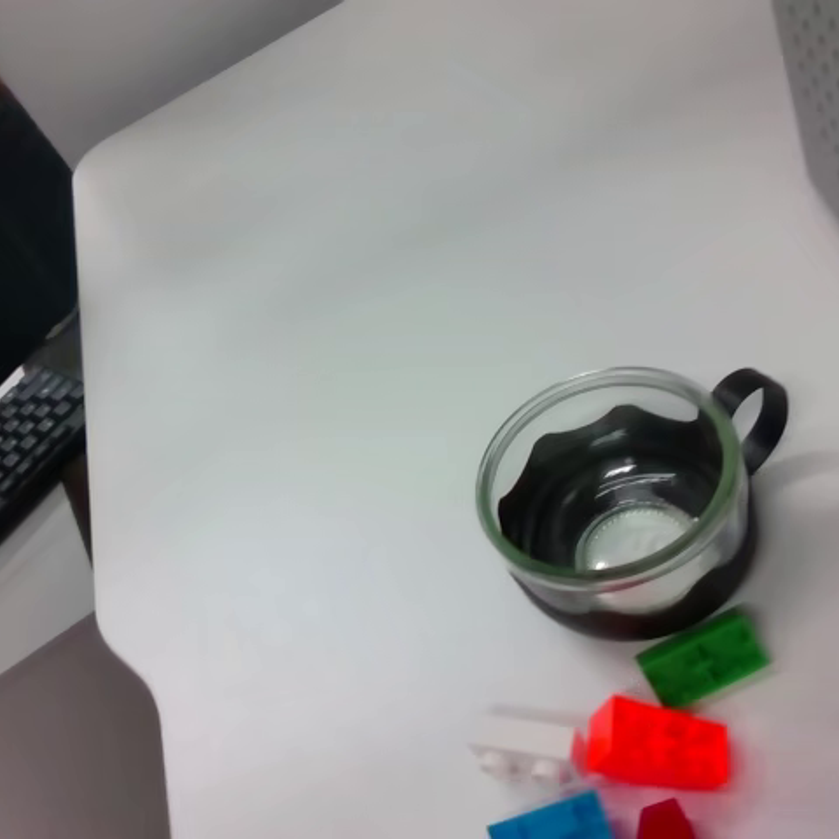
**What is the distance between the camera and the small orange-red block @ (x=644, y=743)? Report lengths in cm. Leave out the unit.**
28.1

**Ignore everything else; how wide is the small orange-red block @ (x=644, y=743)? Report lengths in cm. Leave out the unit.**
1.9

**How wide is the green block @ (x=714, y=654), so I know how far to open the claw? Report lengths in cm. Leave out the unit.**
1.7

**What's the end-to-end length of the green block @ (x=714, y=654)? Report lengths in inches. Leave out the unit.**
1.2

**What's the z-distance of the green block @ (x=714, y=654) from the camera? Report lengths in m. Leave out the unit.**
0.296

